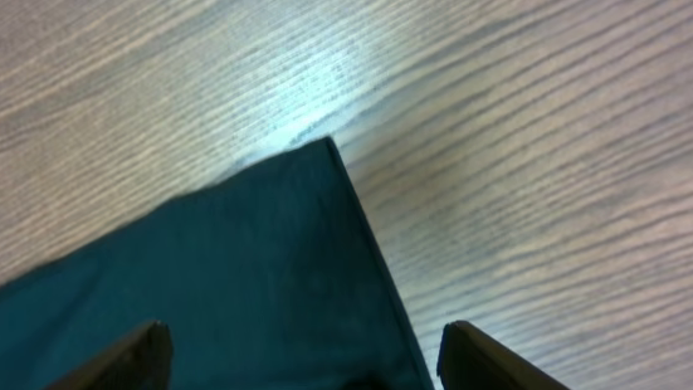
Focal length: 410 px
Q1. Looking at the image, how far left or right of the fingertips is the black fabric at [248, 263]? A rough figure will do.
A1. left: 4 cm

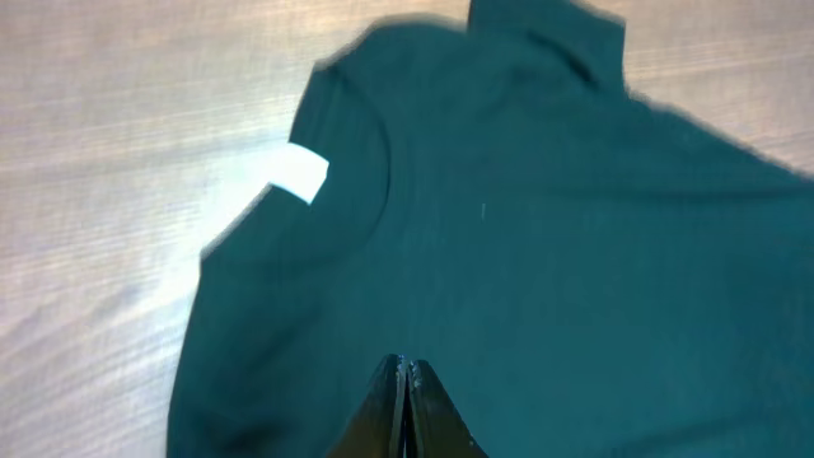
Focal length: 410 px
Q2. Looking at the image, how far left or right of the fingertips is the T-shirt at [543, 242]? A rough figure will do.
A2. right: 12 cm

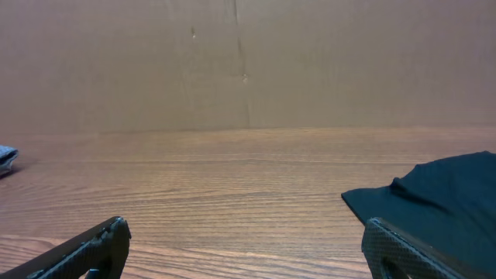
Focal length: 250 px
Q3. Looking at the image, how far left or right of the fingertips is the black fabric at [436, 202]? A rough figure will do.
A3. right: 26 cm

